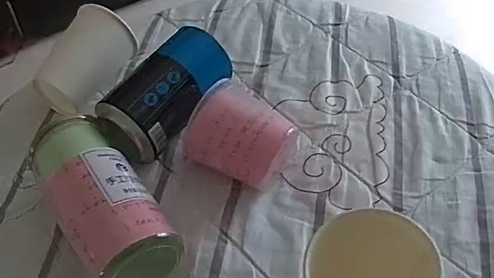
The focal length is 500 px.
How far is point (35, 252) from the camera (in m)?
0.348
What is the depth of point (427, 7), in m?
1.722
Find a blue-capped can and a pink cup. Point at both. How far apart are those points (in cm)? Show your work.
Blue-capped can: pixel (151, 107), depth ≈ 36.6 cm
Pink cup: pixel (236, 132), depth ≈ 35.4 cm
Gap in the image plane ≈ 6.9 cm
Depth gap = 36.6 - 35.4 = 1.2 cm
Distance = sqrt(gap in the image plane^2 + depth gap^2) = sqrt(6.9^2 + 1.2^2) = 7.0 cm
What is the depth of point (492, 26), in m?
1.665
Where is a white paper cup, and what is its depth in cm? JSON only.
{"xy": [374, 270], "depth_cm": 26.0}
